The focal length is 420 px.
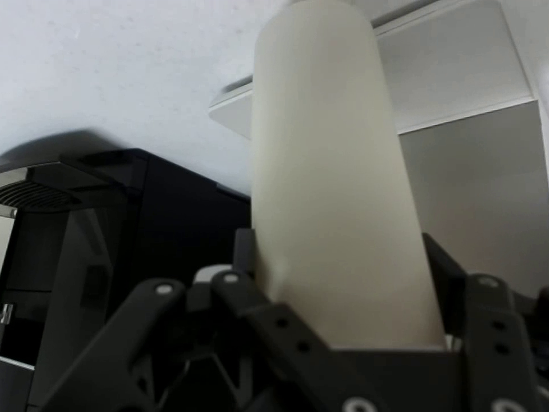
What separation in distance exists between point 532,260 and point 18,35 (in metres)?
0.33

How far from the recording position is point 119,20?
9.33 inches

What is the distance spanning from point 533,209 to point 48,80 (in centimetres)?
32.6

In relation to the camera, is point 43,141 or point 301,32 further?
point 43,141

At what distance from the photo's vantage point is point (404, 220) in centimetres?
14.8

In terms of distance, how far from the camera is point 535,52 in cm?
24.5

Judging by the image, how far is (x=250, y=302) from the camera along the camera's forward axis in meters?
0.11

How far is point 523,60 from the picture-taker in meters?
0.22

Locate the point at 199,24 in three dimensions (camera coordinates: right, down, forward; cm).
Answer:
(-4.2, -10.3, 23.7)

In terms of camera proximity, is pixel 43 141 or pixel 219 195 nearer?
pixel 43 141

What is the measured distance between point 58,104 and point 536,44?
331 mm

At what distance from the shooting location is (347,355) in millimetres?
94

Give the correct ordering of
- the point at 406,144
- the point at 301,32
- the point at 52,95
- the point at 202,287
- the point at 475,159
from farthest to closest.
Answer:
the point at 52,95 > the point at 406,144 > the point at 475,159 > the point at 301,32 > the point at 202,287

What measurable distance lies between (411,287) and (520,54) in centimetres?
15.3

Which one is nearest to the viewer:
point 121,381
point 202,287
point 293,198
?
point 121,381

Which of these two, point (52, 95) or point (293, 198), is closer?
point (293, 198)

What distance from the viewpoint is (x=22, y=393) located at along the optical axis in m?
0.36

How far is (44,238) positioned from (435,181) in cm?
41.9

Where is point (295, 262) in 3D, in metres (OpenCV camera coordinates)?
(0.007, 0.018, 0.137)

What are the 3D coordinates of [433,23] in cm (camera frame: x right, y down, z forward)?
(7.4, -8.5, 19.9)

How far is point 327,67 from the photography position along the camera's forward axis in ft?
0.56

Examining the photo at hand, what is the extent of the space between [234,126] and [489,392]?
0.830 feet

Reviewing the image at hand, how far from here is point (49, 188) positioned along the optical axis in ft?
1.34
